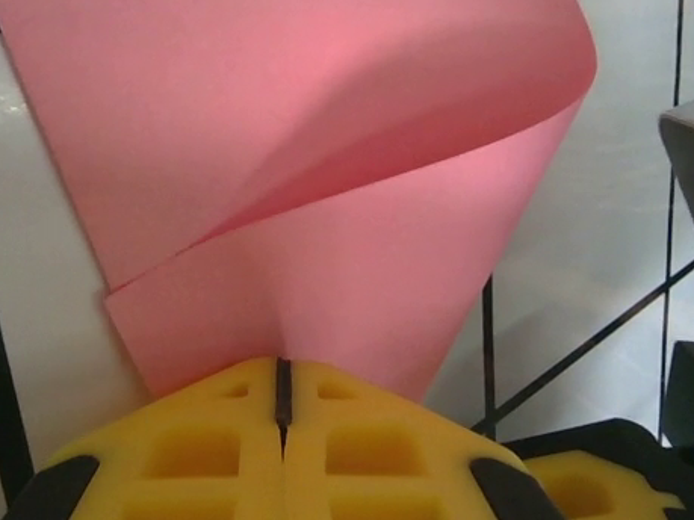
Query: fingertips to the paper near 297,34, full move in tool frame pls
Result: right: 2 mm, up: 50 mm, forward: 24 mm
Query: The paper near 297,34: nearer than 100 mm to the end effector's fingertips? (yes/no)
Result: yes
